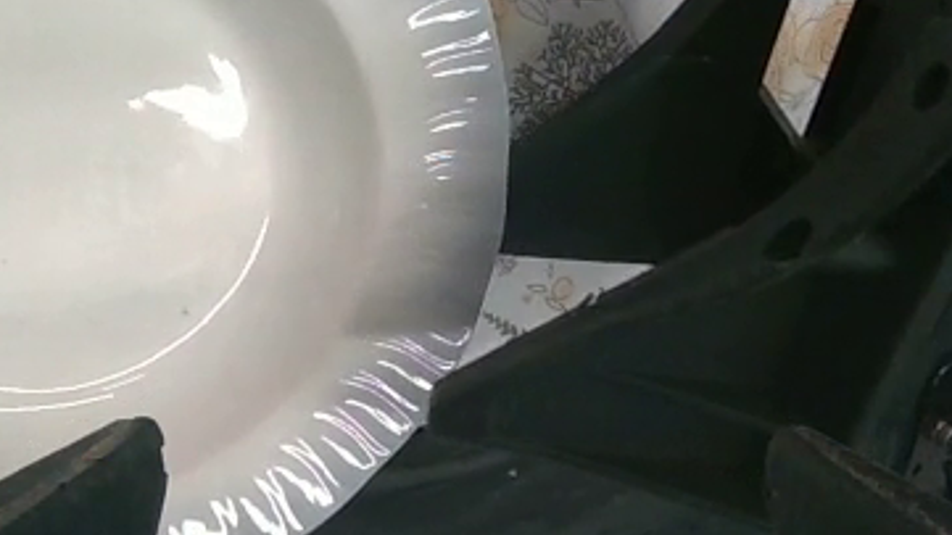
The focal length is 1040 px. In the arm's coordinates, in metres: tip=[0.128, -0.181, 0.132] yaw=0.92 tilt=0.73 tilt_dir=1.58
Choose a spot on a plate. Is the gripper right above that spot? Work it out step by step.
Plate: pixel (19, 130)
Where the gripper would land: (172, 218)
Gap right in the picture: about -0.029 m
Gap up in the picture: about 0.025 m
Picture right, in the arm's axes = (cos(yaw), sin(yaw)) = (cos(0.92), sin(0.92)) = (0.606, 0.796)
Picture up, in the arm's axes = (-sin(yaw), cos(yaw)) = (-0.796, 0.606)
Move = gap right * picture right + gap up * picture up = -0.029 * (0.606, 0.796) + 0.025 * (-0.796, 0.606) = (-0.037, -0.008) m
Goal = tip + move = (0.128, -0.181) + (-0.037, -0.008) = (0.091, -0.189) m
Length of the move = sqrt((-0.037)^2 + (-0.008)^2) = 0.038 m
Lined up (within 0.02 m)? 0.038 >= 0.02, so no
